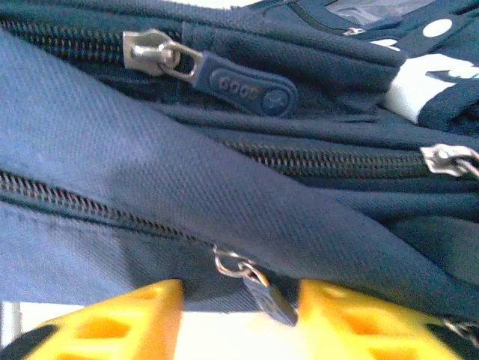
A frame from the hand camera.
The backpack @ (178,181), left or right of the fingertips, and how much?
Answer: Left 1.4 cm.
As seen by the hand camera, should the hand move up or down to line up on the backpack?
(1) down
(2) up
Answer: (2)
